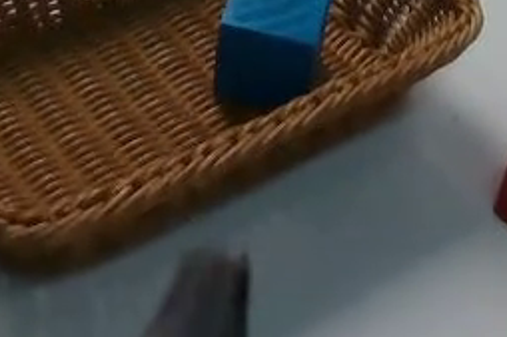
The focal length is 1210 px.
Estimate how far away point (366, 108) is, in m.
0.624
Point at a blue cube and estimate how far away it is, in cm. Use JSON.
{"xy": [274, 12], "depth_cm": 60.8}
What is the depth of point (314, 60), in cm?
60.5
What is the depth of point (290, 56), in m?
0.600
